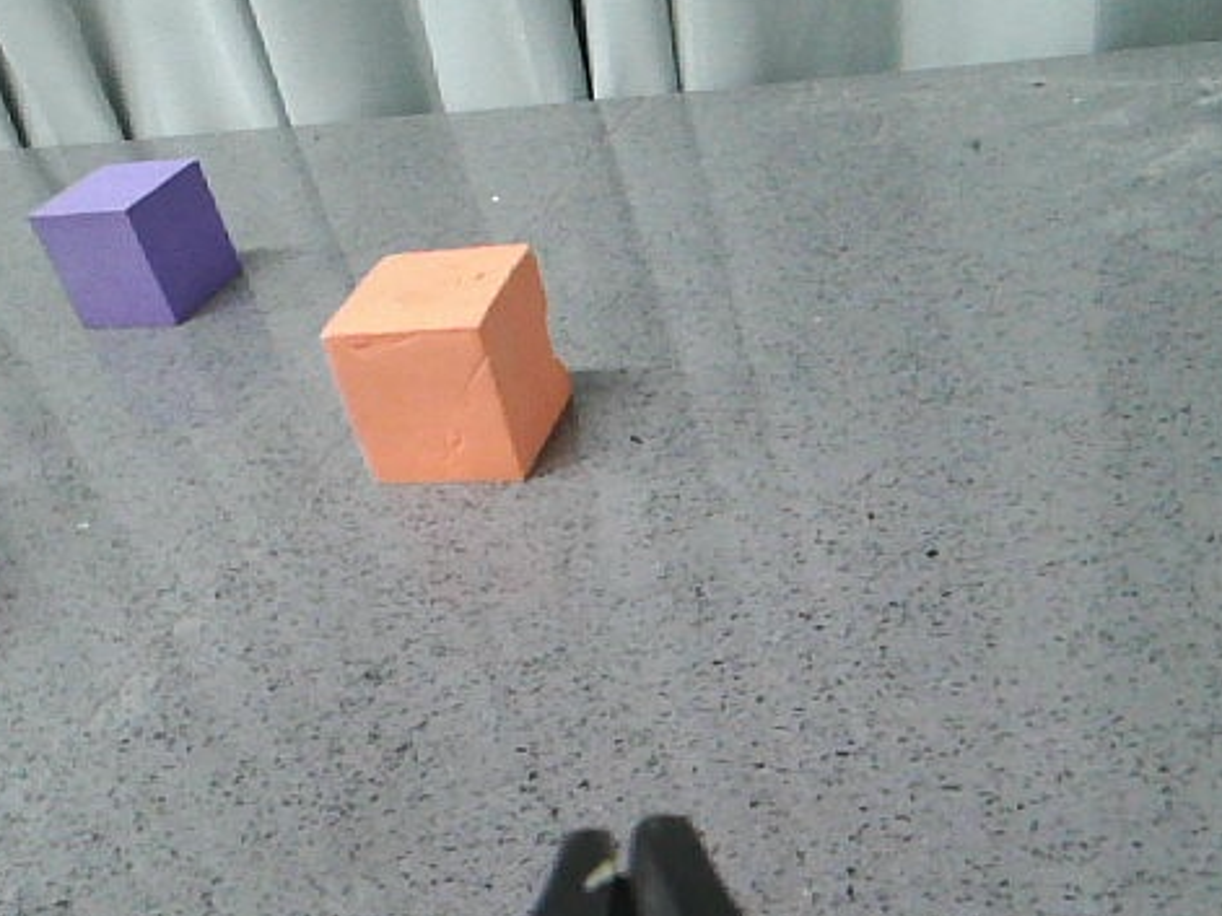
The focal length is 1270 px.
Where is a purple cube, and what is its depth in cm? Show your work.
Pixel: (138, 240)
Edges: (65, 283), (215, 206)
Apparent span = √((215 − 65)² + (283 − 206)²) = 169 px
Physical span ≈ 8.3 cm
Distance = focal length × physical span / apparent span = 1270 × 8.3 / 169 = 62.4 cm
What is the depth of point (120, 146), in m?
0.91
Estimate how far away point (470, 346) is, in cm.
41.7
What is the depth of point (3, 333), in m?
0.69
